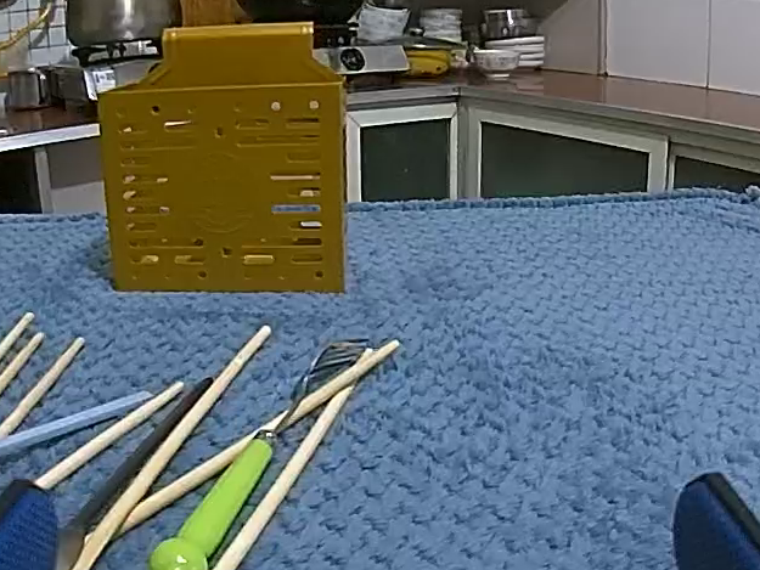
Report the vector from the camera to the lime-green handle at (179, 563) as three numbers in metres, with axes x forward, y left, z up.
(0.216, 0.057, -0.094)
